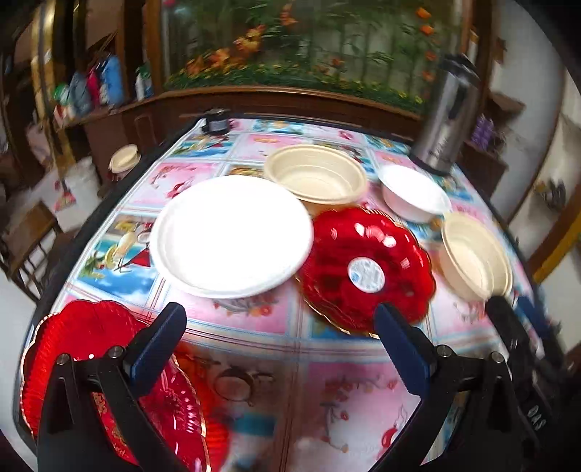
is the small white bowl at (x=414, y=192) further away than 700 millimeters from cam no
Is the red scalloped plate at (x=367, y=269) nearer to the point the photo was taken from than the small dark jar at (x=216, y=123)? yes
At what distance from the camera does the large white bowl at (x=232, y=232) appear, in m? ~0.244 meters
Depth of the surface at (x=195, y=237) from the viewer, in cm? ~22.9 centimeters
